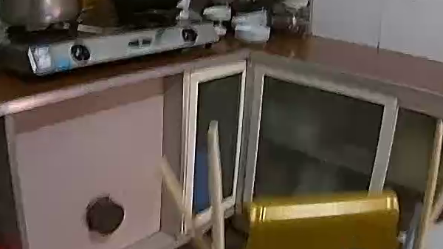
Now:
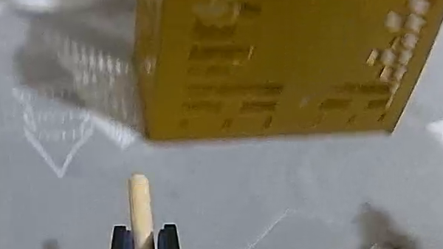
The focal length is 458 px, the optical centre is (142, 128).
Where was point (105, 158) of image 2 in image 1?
out of view
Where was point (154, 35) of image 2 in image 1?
out of view
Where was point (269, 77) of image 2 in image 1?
out of view
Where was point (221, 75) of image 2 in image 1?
out of view
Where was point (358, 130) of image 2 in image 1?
out of view
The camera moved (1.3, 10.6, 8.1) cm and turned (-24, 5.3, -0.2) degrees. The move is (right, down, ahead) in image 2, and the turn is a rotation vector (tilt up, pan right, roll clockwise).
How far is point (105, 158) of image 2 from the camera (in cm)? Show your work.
In image 1: out of view, so can't triangulate
Depth: about 21.8 cm
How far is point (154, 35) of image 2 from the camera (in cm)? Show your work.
In image 1: out of view, so can't triangulate
Depth: about 19.6 cm
